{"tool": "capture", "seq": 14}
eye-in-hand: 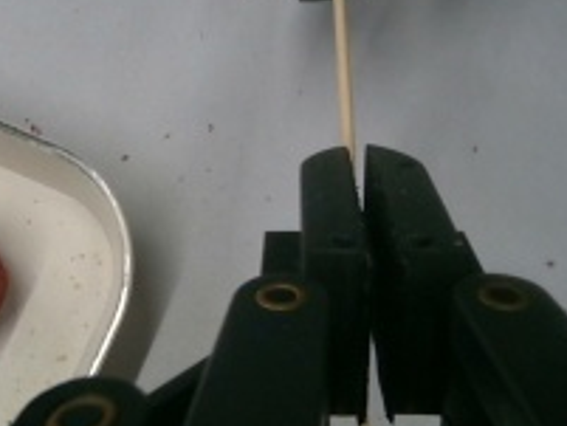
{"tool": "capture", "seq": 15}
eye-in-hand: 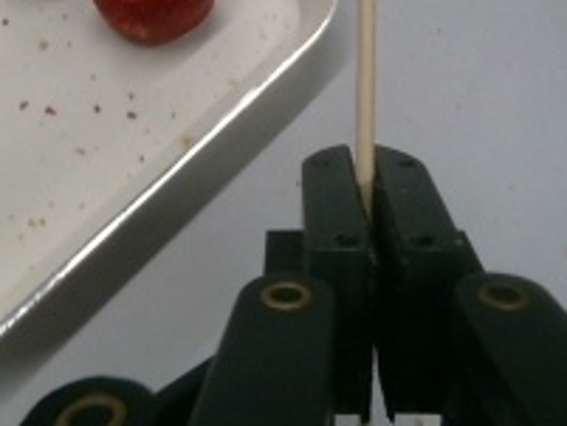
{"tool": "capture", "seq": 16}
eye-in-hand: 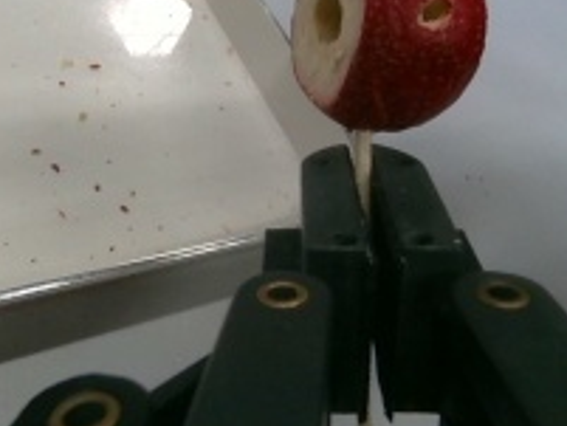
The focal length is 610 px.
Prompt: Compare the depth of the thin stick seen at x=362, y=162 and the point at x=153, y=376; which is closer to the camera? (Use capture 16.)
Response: the thin stick seen at x=362, y=162

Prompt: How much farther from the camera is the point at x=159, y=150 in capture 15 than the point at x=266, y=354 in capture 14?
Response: 9 centimeters

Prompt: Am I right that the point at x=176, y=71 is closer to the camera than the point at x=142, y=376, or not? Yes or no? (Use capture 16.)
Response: no

